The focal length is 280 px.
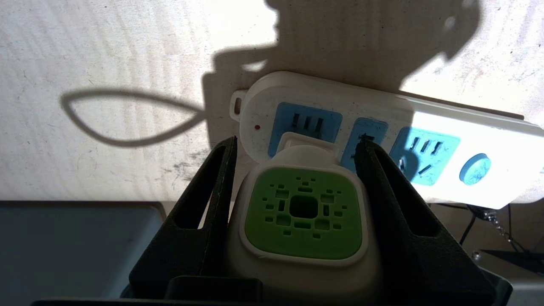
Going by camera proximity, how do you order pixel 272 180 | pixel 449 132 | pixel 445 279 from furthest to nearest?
pixel 449 132, pixel 272 180, pixel 445 279

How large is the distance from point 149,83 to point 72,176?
11.0 centimetres

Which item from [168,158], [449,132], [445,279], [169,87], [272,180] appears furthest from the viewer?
[168,158]

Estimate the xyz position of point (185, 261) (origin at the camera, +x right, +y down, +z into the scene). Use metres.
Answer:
(-0.021, 0.026, 0.068)

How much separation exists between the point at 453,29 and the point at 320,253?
0.15m

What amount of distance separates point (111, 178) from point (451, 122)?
0.771 ft

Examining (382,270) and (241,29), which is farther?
(241,29)

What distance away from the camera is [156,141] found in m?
0.20

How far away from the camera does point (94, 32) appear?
0.515 ft

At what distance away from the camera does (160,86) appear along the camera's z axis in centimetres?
17.3

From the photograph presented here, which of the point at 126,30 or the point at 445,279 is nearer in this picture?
the point at 445,279

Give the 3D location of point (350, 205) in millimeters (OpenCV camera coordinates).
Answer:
(25, 16, 88)

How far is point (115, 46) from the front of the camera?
16.1cm

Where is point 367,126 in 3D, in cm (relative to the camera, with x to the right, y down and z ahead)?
(5.2, -1.6, 14.9)

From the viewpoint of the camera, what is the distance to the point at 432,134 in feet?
0.49

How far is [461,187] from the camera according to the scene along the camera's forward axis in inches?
6.54

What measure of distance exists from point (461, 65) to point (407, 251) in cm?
13.8

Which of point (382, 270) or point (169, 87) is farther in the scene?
point (169, 87)

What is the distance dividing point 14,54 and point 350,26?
198mm

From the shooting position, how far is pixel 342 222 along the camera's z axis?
8.4 cm

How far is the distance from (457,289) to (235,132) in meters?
0.15

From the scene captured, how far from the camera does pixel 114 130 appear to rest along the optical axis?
0.19 meters

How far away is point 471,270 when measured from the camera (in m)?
0.07
